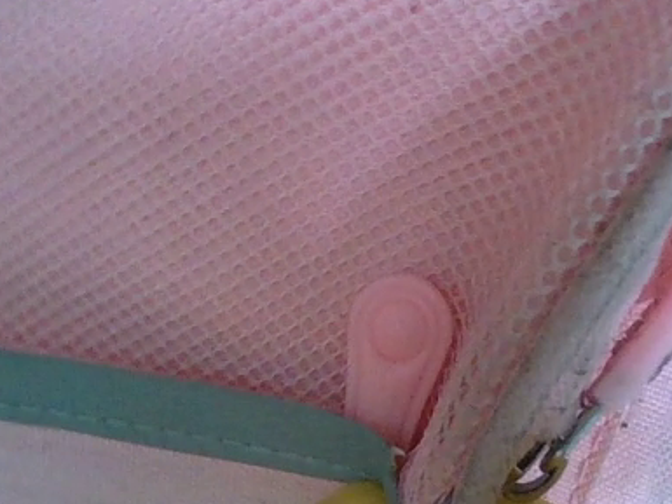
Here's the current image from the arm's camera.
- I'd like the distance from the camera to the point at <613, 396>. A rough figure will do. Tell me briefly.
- That's 8 cm.
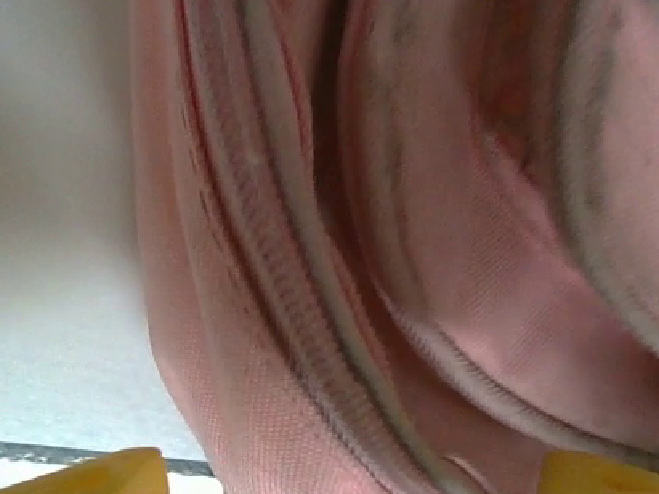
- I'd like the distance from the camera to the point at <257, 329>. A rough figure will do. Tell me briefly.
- That's 9 cm.
